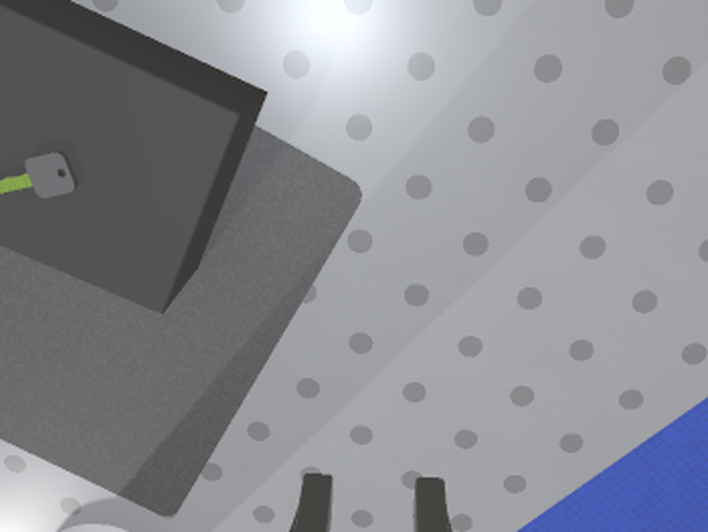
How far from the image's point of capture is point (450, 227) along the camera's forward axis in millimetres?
401

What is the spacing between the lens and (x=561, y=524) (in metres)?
1.317

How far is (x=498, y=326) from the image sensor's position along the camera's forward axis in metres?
0.421

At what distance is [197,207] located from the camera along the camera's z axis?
1.138 ft

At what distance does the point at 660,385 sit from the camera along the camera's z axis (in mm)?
426

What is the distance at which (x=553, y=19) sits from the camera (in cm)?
35.3

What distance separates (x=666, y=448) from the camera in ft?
4.049

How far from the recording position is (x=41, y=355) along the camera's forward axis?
0.459m
